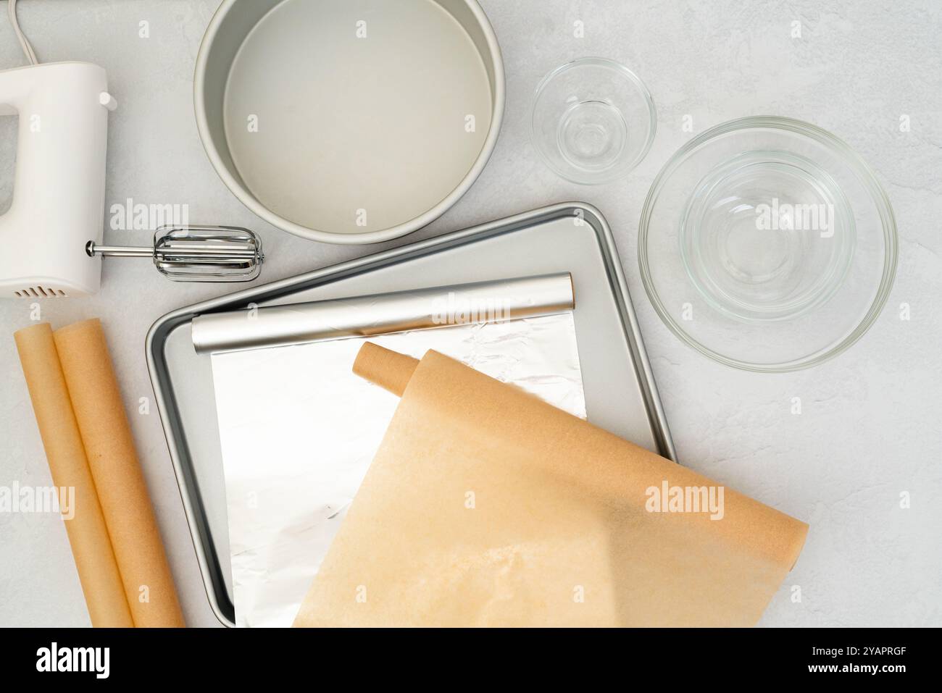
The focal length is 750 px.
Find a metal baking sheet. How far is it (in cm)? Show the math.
Location: (414, 270)
Edges: (165, 425), (624, 282)
Size in the image = √((624 − 165)² + (425 − 282)²) = 481 px
Actual size ≈ 39.1 cm
Distance = focal length × actual size / size in the image = 750 × 39.1 / 481 = 61.0 cm
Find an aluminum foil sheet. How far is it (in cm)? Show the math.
Location: (339, 437)
Edges: (229, 513), (571, 313)
Size in the image = √((571 − 229)² + (513 − 313)²) = 396 px
Actual size ≈ 31.6 cm
Distance = focal length × actual size / size in the image = 750 × 31.6 / 396 = 59.8 cm
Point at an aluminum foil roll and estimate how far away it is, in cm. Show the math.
Location: (385, 314)
Edges: (195, 334), (571, 292)
Size in the image = √((571 − 195)² + (334 − 292)²) = 378 px
Actual size ≈ 29.8 cm
Distance = focal length × actual size / size in the image = 750 × 29.8 / 378 = 59.1 cm
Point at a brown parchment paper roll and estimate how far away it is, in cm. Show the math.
Location: (532, 522)
Edges: (359, 495), (796, 560)
Size in the image = √((796 − 359)² + (560 − 495)²) = 442 px
Actual size ≈ 33.9 cm
Distance = focal length × actual size / size in the image = 750 × 33.9 / 442 = 57.5 cm
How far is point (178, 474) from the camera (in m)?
0.602
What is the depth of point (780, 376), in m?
0.609
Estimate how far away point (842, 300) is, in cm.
59.3
